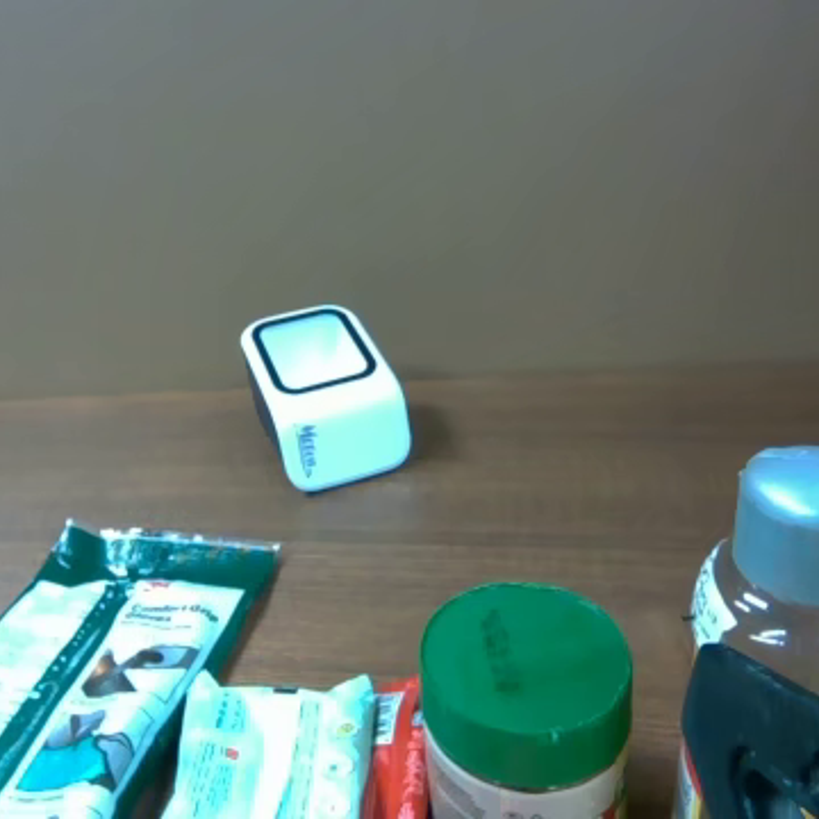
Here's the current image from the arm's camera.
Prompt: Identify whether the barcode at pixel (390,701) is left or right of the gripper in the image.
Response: Right

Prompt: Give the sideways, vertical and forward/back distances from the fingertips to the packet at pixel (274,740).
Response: 22 mm to the left, then 164 mm down, then 134 mm forward

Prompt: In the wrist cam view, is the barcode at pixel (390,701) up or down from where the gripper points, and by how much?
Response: 169 mm down

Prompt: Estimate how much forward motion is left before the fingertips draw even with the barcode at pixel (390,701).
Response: 158 mm

